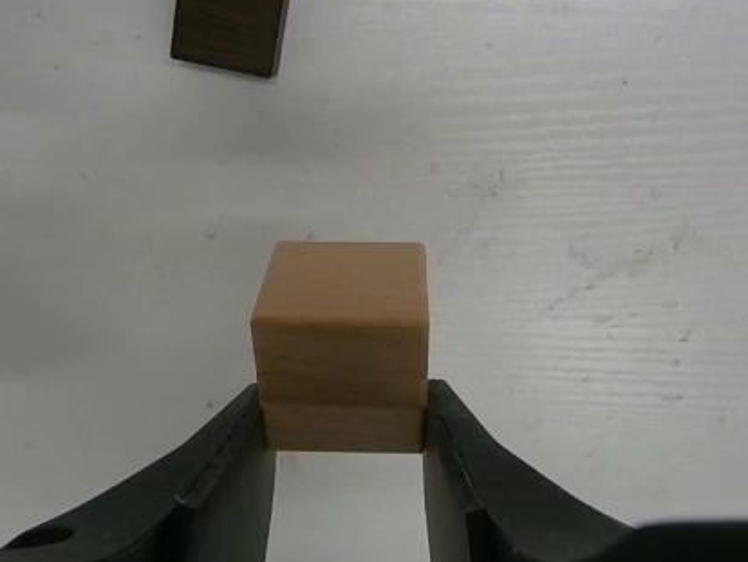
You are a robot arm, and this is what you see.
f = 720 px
Input: In a nearest-first ordering of the dark brown cube @ <230, 0> and the tan cube @ <342, 308> by distance from the camera, would placing the tan cube @ <342, 308> first be wrong or correct?
Output: correct
Input: If this were one lens of a stereo pair, which would show the larger disparity between left and right images: the tan cube @ <342, 308> or the dark brown cube @ <230, 0>?
Output: the tan cube
